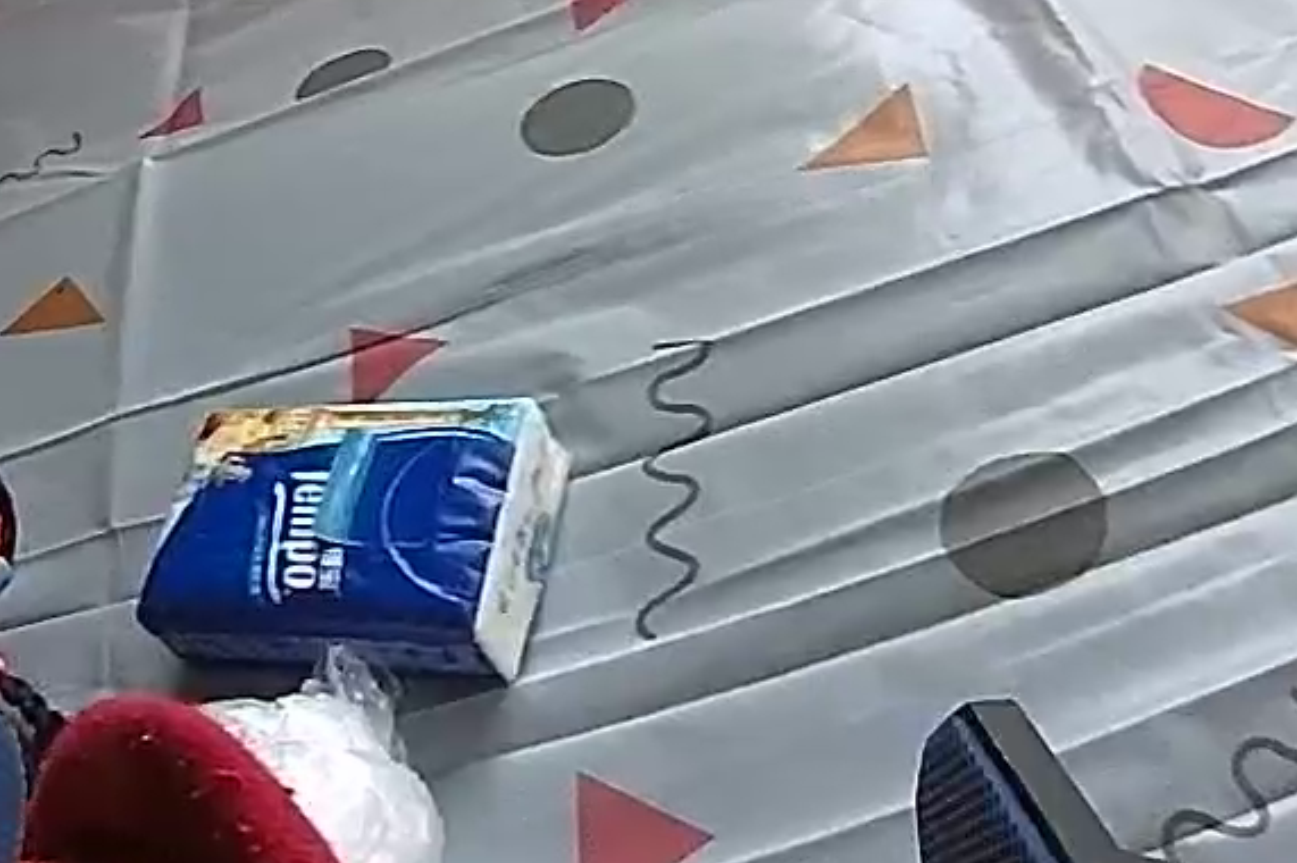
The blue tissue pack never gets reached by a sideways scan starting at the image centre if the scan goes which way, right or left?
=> right
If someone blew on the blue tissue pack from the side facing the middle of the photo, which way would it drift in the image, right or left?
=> left
